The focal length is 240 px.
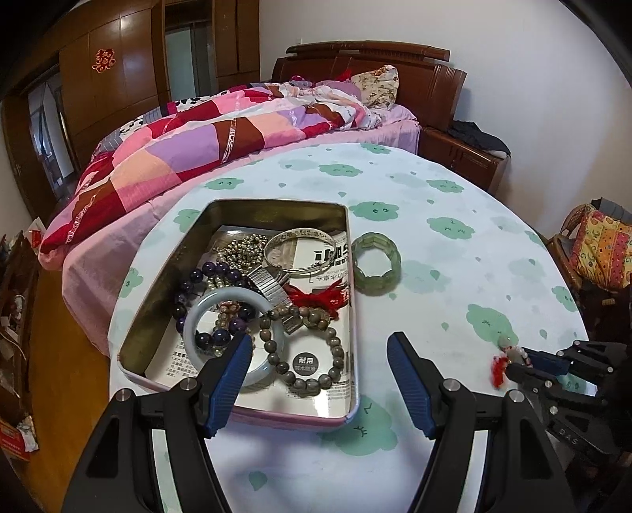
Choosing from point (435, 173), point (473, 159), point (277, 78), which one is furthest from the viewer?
point (277, 78)

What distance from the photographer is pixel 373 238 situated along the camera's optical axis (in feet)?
0.848

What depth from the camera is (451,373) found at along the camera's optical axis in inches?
6.44

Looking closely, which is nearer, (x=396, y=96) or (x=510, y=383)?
(x=510, y=383)

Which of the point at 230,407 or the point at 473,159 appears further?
the point at 473,159

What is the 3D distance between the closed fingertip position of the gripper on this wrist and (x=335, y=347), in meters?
0.045

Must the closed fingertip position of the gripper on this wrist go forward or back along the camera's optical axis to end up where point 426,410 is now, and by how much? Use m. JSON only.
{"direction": "back", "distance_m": 0.065}

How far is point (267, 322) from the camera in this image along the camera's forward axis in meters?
0.158

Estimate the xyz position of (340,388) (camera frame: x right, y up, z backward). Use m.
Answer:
(0.015, -0.080, -0.154)

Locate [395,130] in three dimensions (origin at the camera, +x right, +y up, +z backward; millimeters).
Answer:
(431, 796, -1156)

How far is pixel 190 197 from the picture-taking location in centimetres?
31.8

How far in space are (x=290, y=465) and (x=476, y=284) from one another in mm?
246

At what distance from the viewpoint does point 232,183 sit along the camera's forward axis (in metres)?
0.345

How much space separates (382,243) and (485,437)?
0.711 feet

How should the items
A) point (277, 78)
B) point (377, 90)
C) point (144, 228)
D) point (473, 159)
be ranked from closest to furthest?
point (144, 228), point (473, 159), point (377, 90), point (277, 78)

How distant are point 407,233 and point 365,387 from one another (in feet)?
0.632

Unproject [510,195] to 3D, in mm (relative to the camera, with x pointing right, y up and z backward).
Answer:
(1362, 542, -1269)

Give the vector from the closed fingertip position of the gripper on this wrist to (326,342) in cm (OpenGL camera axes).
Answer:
(0.7, -1.9, -5.2)

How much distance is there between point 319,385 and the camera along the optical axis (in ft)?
0.498

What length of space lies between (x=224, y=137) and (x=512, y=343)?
3.072ft

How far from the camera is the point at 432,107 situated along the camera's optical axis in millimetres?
1180

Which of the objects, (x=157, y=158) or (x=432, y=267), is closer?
(x=432, y=267)

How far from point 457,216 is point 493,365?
225 millimetres

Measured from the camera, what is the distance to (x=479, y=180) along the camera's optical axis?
3.628 ft

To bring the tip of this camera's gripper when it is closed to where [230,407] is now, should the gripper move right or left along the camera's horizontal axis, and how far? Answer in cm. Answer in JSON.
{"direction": "left", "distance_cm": 3.4}

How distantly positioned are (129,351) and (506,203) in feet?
6.523

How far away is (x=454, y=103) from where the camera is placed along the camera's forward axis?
3.572 ft
